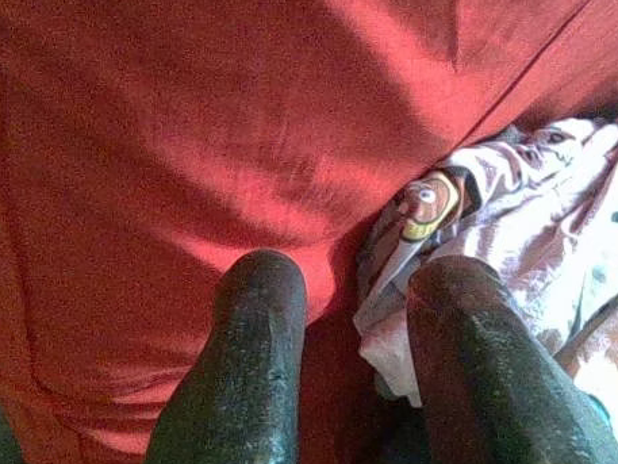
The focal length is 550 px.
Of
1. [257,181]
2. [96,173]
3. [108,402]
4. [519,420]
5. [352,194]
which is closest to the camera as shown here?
[519,420]

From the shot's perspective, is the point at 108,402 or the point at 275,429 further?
the point at 108,402

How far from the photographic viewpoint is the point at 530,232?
431mm

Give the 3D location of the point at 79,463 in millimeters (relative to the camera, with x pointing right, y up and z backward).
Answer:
(-170, -171, -392)

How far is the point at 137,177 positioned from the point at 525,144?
0.401 meters

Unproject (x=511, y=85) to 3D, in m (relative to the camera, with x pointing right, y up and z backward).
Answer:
(0.116, 0.083, -0.310)

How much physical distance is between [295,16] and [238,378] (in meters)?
0.119

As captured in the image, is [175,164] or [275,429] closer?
[275,429]

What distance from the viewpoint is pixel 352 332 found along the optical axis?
0.439 meters

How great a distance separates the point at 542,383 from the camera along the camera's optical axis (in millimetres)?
64

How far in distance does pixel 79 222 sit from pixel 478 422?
17.1 cm

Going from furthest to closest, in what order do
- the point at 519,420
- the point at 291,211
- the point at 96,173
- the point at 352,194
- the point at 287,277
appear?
the point at 352,194, the point at 291,211, the point at 96,173, the point at 287,277, the point at 519,420

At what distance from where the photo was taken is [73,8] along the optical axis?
136mm

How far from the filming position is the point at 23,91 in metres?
0.154

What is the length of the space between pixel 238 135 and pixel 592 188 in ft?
1.305

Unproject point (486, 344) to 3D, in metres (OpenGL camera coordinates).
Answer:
(0.023, -0.015, -0.071)

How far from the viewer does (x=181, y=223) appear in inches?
8.19

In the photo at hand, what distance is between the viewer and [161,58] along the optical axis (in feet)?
0.495

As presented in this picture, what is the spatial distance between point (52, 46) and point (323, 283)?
25.5cm

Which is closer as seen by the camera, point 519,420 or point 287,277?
point 519,420

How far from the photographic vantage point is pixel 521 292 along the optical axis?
40.3 centimetres

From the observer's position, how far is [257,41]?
0.513 feet

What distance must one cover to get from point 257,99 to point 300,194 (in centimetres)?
7.0
